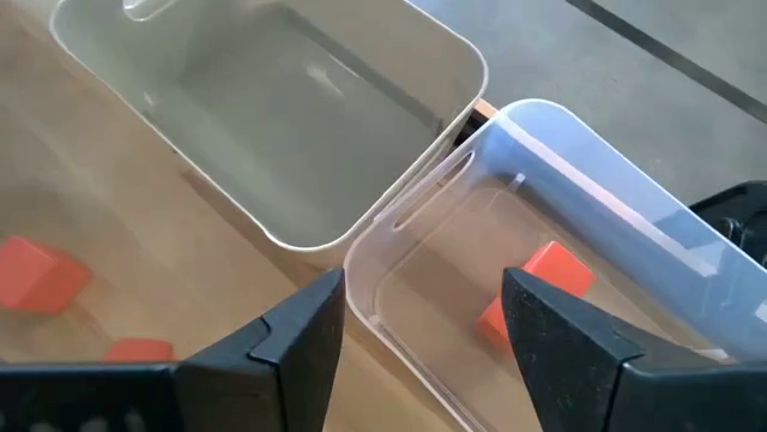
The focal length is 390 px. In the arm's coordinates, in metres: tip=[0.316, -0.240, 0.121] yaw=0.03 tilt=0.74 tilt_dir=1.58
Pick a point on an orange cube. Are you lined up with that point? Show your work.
Orange cube: pixel (553, 264)
Going straight down, the gripper lands at: (405, 330)
Offset right in the picture ≈ 0.078 m
Offset up in the picture ≈ 0.032 m
Picture right, in the arm's axes = (cos(yaw), sin(yaw)) = (cos(0.03), sin(0.03)) = (1.000, 0.030)
Picture up, in the arm's axes = (-sin(yaw), cos(yaw)) = (-0.030, 1.000)
Move = offset right × picture right + offset up × picture up = 0.078 × (1.000, 0.030) + 0.032 × (-0.030, 1.000) = (0.077, 0.034) m
Target = tip + move = (0.316, -0.240) + (0.077, 0.034) = (0.393, -0.206) m
Distance to move = √(0.077² + 0.034²) = 0.084 m
Lined up (within 0.02 m)? 0.084 ≥ 0.02, so no
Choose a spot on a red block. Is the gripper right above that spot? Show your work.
Red block: pixel (43, 277)
Going straight down, the gripper lands at: (405, 330)
Offset right in the picture ≈ -0.190 m
Offset up in the picture ≈ 0.023 m
Picture right, in the arm's axes = (cos(yaw), sin(yaw)) = (cos(0.03), sin(0.03)) = (1.000, 0.030)
Picture up, in the arm's axes = (-sin(yaw), cos(yaw)) = (-0.030, 1.000)
Move = offset right × picture right + offset up × picture up = -0.190 × (1.000, 0.030) + 0.023 × (-0.030, 1.000) = (-0.191, 0.017) m
Target = tip + move = (0.316, -0.240) + (-0.191, 0.017) = (0.125, -0.223) m
Distance to move = √((-0.191)² + 0.017²) = 0.192 m
Lined up (within 0.02 m)? 0.192 ≥ 0.02, so no
